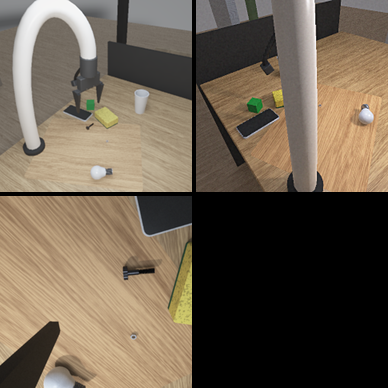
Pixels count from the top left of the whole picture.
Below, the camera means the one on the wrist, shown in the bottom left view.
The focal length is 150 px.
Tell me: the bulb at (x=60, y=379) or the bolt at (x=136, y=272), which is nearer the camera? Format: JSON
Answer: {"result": "bolt"}
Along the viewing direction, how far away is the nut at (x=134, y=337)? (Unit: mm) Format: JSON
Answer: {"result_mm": 253}
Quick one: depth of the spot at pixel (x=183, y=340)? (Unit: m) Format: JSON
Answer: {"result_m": 0.237}
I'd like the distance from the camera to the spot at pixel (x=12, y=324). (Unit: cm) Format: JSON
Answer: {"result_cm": 29.6}
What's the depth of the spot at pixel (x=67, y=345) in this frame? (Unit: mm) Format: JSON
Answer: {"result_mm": 292}
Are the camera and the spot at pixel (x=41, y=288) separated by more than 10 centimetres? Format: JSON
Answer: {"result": true}
